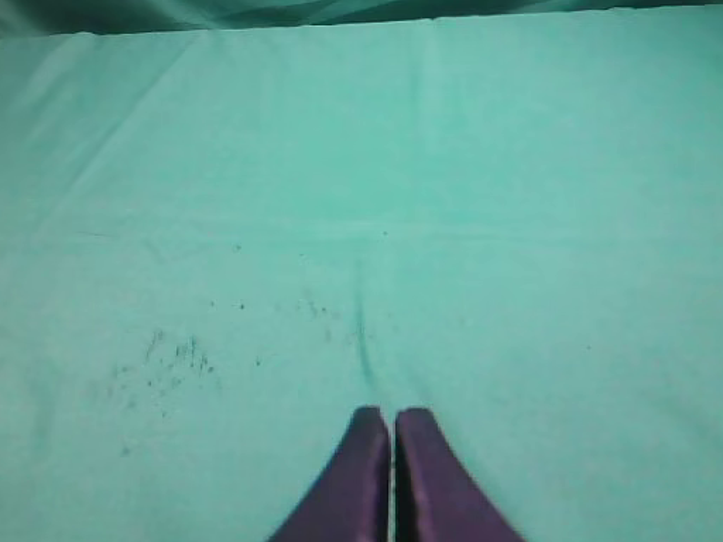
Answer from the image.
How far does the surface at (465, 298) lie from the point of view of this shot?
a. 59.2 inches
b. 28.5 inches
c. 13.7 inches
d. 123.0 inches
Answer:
c. 13.7 inches
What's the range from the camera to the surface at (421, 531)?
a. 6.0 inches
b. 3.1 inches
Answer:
b. 3.1 inches
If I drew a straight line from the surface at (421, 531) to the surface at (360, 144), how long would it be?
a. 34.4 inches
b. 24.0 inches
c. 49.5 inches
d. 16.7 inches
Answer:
d. 16.7 inches
